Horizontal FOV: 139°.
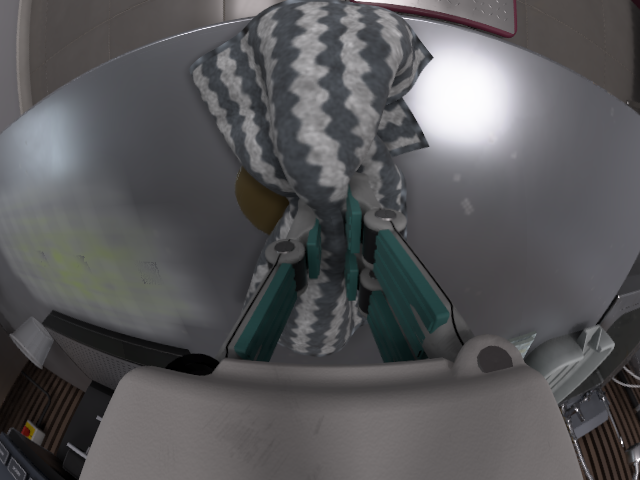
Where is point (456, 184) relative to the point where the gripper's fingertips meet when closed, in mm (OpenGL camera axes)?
(77, 27, -14)

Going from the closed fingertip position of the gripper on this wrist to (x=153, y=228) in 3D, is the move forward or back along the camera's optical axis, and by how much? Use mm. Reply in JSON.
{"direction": "forward", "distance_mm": 42}

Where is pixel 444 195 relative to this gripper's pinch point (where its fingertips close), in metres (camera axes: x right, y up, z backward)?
(0.070, 0.020, -0.018)

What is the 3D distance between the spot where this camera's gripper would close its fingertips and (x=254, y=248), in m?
0.07

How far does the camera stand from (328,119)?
3.39 inches

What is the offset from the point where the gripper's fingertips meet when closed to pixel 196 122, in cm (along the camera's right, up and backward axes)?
(-7.9, 6.1, -0.2)

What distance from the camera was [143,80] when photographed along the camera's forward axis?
116mm

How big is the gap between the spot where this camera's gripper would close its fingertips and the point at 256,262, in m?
0.08

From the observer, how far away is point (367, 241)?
8.9 cm

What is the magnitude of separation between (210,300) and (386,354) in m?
0.17

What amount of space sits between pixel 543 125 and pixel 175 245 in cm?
27.3

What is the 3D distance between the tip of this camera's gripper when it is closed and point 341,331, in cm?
6.9

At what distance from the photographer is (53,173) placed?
147 millimetres

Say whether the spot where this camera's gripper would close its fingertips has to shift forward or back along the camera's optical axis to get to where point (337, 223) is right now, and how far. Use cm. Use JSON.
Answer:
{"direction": "back", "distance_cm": 2.0}

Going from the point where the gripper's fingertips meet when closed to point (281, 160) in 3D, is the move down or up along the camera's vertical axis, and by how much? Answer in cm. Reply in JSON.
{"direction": "up", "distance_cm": 2.4}

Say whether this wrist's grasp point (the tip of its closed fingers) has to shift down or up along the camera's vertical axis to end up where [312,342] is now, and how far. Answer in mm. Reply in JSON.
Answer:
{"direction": "down", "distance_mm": 69}

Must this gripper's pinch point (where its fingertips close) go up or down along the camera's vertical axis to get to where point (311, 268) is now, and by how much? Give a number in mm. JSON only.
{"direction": "down", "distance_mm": 19}

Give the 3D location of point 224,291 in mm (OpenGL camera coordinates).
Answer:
(-77, -42, -201)

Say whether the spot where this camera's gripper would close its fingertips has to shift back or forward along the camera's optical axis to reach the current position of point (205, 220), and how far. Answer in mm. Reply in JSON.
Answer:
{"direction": "forward", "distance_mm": 37}

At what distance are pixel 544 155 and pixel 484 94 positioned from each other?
64mm
